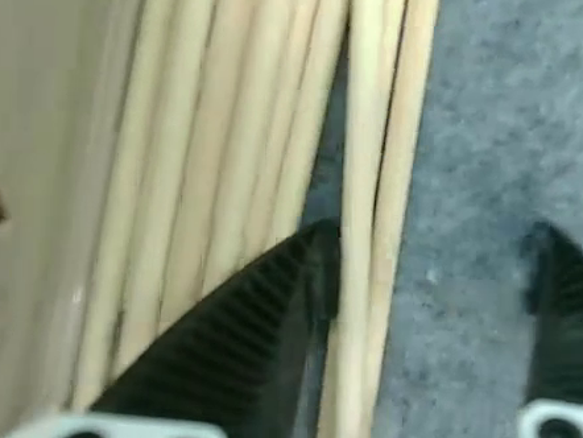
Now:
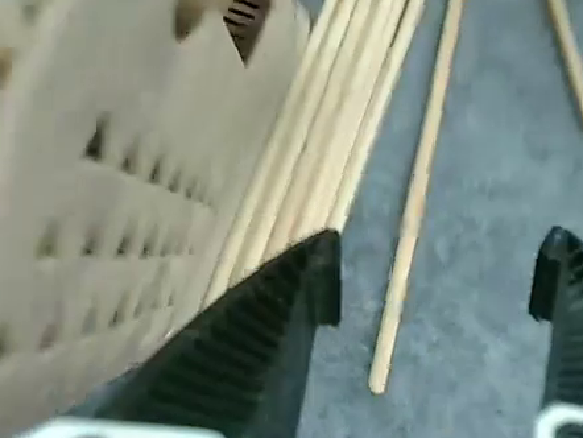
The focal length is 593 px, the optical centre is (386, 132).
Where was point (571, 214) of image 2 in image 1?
out of view
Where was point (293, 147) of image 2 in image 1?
[174, 14]
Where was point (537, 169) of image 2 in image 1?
out of view
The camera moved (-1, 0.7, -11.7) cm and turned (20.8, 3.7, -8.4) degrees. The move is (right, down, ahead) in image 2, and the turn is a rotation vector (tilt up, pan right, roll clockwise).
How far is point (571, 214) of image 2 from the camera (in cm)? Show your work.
Same point in image 1: out of view, so can't triangulate
Estimated depth ≈ 22.8 cm
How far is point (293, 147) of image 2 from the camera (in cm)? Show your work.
Same point in image 1: (174, 14)
Lens distortion: small
Corrected for the turn = (174, 14) rotated by (-20.8, -3.7, 8.4) degrees = (137, 198)
Disparity in x = 137 - 293 = -156 px
Pixels from centre = 137 - 386 = -249 px
Depth = (focal length * move right - pixels from centre * move ahead) / disparity = (593 * (-1) - (-249) * (-11.7)) / (-156) = (-593 - 2913.3) / (-156) = -3506.3 / (-156) = 22.5 cm
